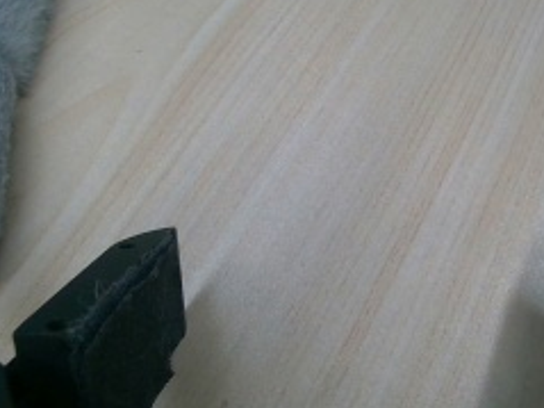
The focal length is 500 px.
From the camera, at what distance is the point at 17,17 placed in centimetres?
13.7

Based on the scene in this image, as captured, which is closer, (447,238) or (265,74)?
(447,238)

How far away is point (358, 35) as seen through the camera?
5.73 inches

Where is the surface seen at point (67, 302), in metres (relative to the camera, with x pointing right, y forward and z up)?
(-0.026, 0.066, -0.013)

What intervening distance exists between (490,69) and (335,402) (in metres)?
0.10

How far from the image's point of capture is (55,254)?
4.67 inches

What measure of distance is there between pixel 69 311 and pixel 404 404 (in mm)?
64

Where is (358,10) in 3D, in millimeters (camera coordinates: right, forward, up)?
(27, 151, 59)

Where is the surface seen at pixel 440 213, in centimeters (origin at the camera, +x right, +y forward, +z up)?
(4.0, 11.3, -0.2)

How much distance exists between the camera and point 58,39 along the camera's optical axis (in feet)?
0.51

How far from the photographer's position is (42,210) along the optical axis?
0.12m

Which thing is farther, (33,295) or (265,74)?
(265,74)

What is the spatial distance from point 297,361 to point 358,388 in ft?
0.04

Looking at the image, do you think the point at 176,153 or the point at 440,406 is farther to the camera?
the point at 176,153

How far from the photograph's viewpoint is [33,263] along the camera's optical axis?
0.387 feet

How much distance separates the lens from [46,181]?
12.9 centimetres

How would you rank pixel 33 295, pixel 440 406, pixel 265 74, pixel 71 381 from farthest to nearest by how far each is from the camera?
1. pixel 265 74
2. pixel 33 295
3. pixel 440 406
4. pixel 71 381

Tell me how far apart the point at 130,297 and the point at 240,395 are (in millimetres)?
39

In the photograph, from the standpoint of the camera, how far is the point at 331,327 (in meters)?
0.10

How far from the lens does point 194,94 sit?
0.14 m

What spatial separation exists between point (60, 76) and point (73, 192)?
0.04m

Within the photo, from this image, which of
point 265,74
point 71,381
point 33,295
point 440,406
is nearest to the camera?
point 71,381

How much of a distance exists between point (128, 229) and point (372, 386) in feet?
0.22
